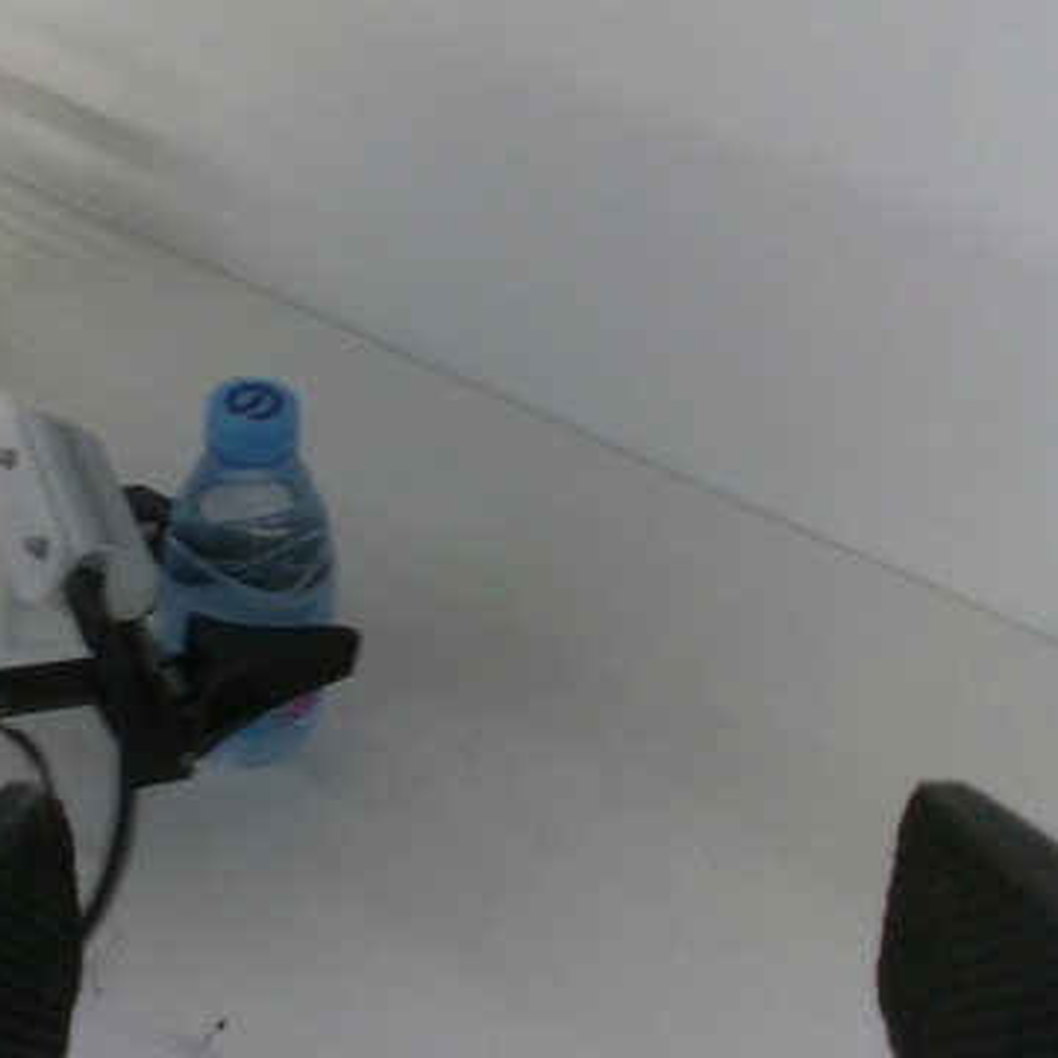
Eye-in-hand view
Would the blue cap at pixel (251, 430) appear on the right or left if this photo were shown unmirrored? left
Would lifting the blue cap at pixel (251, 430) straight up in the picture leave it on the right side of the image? no
